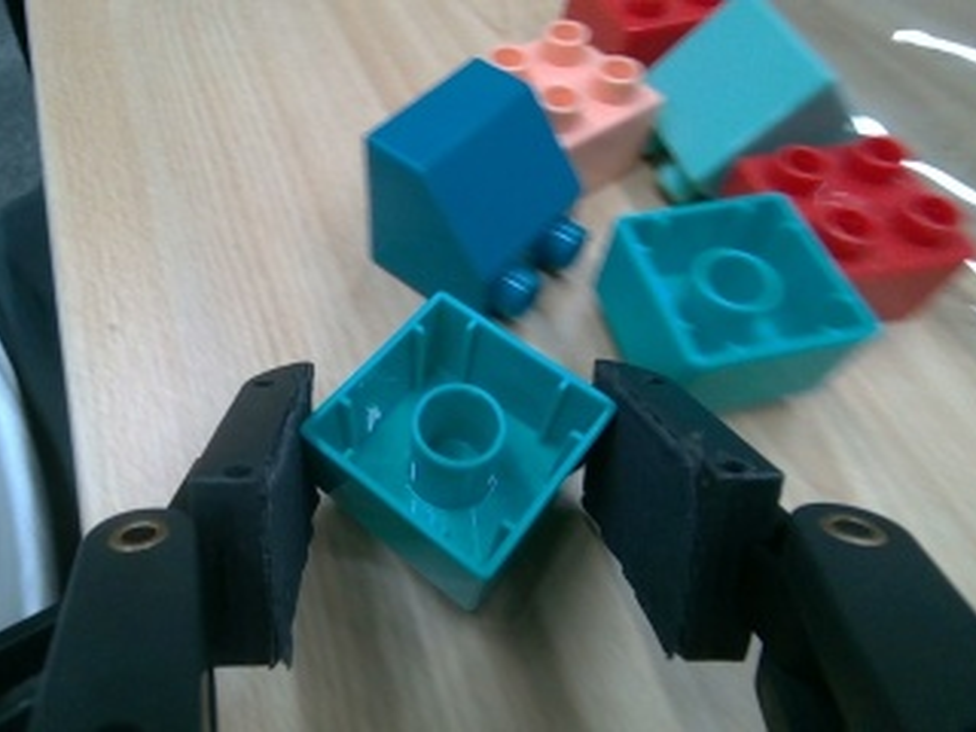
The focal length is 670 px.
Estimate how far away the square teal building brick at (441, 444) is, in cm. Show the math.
Real size ≈ 3.0 cm
Opposite edges: (377, 535), (516, 338)
Size in pixels = √((516 − 377)² + (535 − 338)²) = 241 px
Depth = focal length × real size ÷ size in pixels = 670 × 3.0 ÷ 241 = 8.3 cm
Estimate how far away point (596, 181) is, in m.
0.146
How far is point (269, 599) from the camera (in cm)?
6.7
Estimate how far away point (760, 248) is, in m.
0.119
